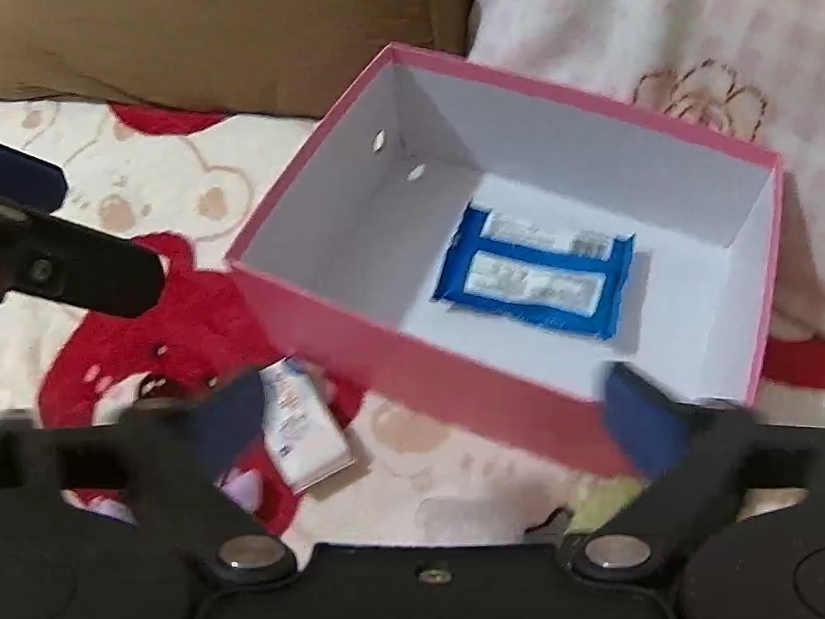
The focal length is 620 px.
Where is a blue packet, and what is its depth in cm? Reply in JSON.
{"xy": [554, 278], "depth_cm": 40.2}
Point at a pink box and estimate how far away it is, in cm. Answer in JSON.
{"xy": [337, 259], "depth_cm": 44.4}
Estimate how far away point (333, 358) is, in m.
0.364
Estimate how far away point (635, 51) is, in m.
0.384
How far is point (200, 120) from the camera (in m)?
0.545
